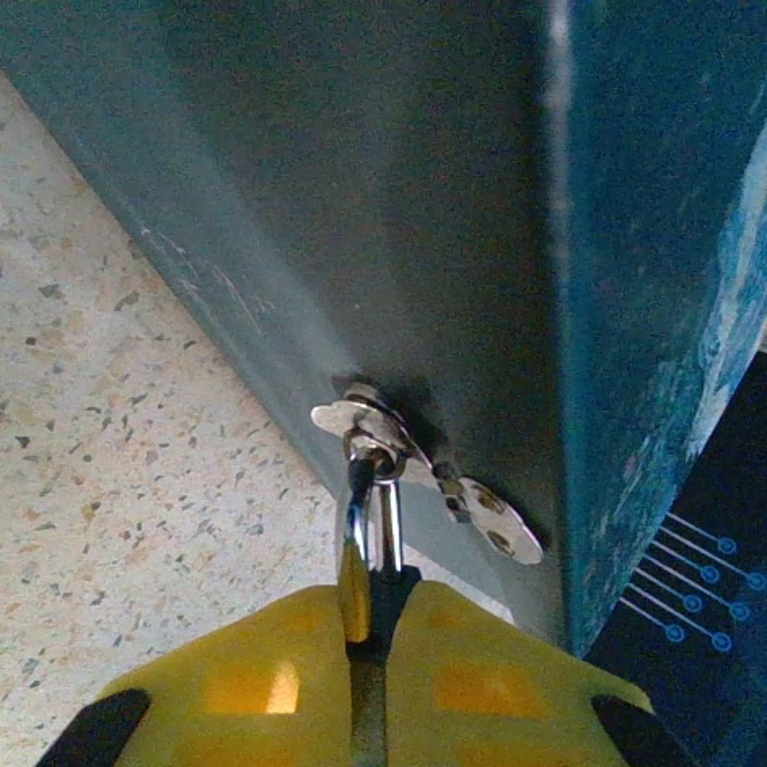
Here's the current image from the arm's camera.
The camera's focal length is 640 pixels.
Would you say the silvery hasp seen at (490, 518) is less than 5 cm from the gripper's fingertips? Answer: yes
